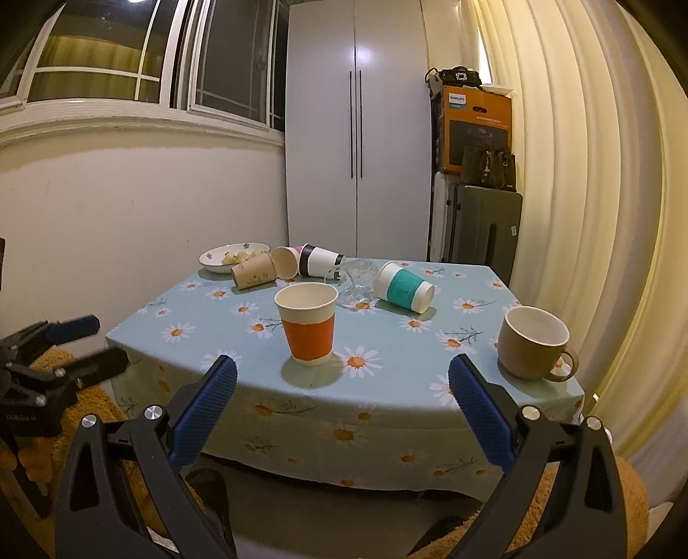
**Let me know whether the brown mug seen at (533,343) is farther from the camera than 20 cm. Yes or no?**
Yes.

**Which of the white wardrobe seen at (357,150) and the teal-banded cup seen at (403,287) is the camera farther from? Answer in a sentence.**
The white wardrobe is the more distant one.

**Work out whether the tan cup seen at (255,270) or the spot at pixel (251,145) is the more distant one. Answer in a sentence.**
I'd go with the spot at pixel (251,145).

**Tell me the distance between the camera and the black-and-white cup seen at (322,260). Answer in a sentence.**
It's roughly 56.9 cm from the lens.

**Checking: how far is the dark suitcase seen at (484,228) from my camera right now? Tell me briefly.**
About 117.0 cm.

